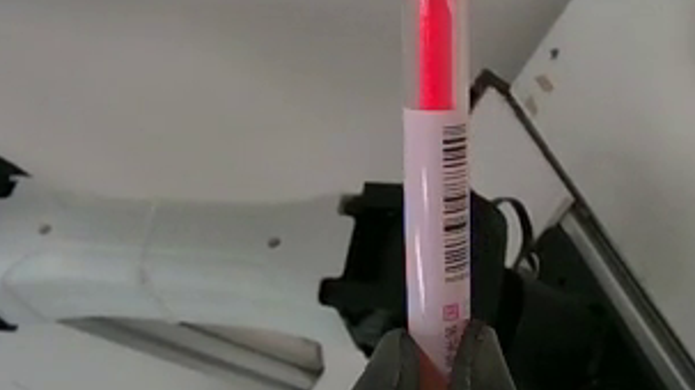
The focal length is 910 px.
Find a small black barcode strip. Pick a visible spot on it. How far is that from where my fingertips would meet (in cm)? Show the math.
Where the fingertips would meet: at (446, 348), depth ≈ 14.9 cm
Small black barcode strip: at (457, 138), depth ≈ 13.7 cm
Forward = object depth - fingertip depth = 13.7 - 14.9 = -1.2 cm
Right of the fingertips ≈ 0.2 cm
Down from the fingertips ≈ -3.3 cm
Straight-line distance = √(forward² + right² + down²) = √((-1.2)² + 0.2² + (-3.3)²) = 3.5 cm
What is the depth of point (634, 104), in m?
0.55
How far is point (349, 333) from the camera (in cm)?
41.5
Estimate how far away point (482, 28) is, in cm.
72.0
